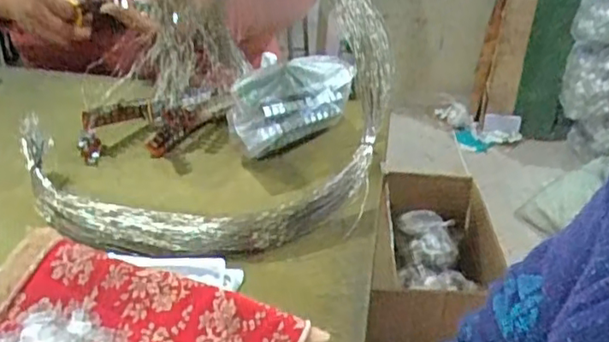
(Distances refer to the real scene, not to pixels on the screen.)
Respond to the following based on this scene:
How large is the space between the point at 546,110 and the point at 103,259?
6.624 feet

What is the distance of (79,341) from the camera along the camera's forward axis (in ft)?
1.30

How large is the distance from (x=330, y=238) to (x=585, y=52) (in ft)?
5.06

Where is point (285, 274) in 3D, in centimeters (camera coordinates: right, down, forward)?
(-1.6, 8.5, 50.2)

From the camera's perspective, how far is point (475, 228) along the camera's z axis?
1.37 m

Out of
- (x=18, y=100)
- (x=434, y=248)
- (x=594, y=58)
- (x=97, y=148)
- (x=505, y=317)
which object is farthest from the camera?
(x=594, y=58)

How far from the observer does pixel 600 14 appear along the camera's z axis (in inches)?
68.04

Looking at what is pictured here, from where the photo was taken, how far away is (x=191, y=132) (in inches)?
27.10

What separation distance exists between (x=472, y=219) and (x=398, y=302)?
1.325 feet

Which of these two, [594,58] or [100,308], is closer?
[100,308]

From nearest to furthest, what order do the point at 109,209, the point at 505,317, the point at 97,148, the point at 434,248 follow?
the point at 505,317 → the point at 109,209 → the point at 97,148 → the point at 434,248

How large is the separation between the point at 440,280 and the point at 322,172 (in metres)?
0.65

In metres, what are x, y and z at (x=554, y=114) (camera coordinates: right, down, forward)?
(0.890, -0.199, 2.178)

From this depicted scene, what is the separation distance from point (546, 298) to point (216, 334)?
210 mm

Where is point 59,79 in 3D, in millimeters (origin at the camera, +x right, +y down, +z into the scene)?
(-341, -128, 853)

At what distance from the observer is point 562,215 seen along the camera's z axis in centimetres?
178.6

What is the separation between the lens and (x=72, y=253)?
44.1cm

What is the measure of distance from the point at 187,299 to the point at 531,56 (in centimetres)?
185.8

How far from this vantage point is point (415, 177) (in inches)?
56.21

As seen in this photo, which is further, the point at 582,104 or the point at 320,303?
the point at 582,104

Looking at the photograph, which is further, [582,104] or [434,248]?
[582,104]

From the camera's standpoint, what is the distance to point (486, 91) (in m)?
2.06

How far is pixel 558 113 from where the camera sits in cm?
218.7
